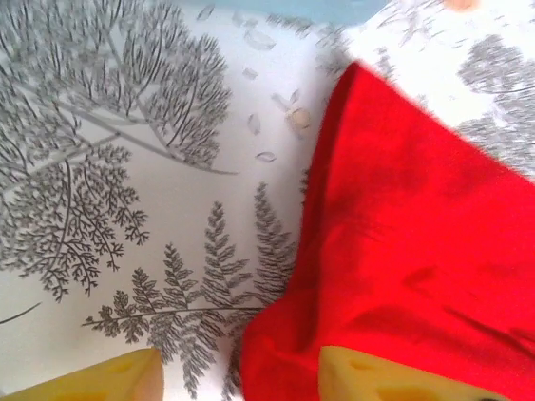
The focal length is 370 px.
**Question:** With depth held fixed, what translation aligns the gripper with the flowered table cover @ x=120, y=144? Roughly is fine. Don't use digits.
**Answer:** left by thirty-seven millimetres and up by forty-five millimetres

**Question:** What is the distance that the fingertips are from the red cloth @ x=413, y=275? Roughly is fine. Don't use digits.
**Answer:** eighty-four millimetres

**Question:** For alignment with the light blue basket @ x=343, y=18, is a rightward move of the end effector required?
**Answer:** yes

**Question:** How far past the fingertips, in the pointing direction, is the flowered table cover? Roughly is fine. Don't use digits.
**Answer:** forty-four millimetres

**Question:** Before grasping, in my camera's picture, do I need to go up or down to point straight at the light blue basket?
**Answer:** up

